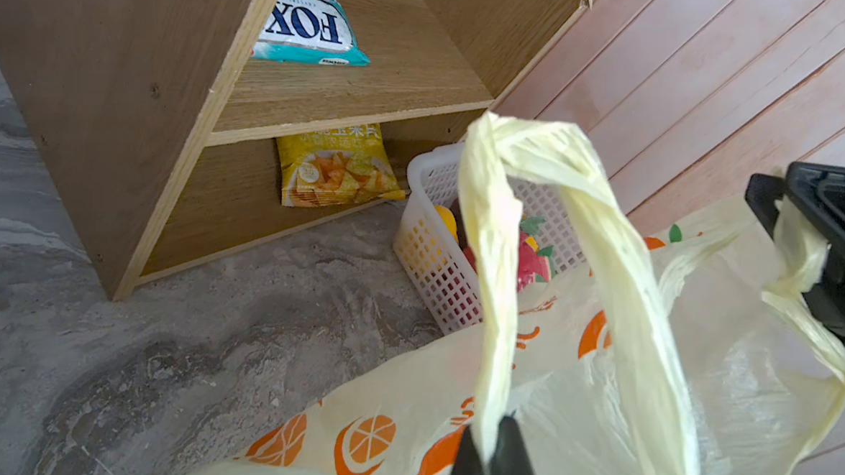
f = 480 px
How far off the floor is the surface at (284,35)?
196 mm

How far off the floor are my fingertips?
308 mm

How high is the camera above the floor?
387 mm

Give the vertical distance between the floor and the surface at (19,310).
0 mm

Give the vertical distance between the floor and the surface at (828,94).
395 mm

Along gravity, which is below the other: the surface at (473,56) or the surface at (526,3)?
the surface at (473,56)

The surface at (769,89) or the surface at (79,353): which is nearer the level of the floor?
the surface at (79,353)

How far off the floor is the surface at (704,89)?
301 mm

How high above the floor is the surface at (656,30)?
301 mm

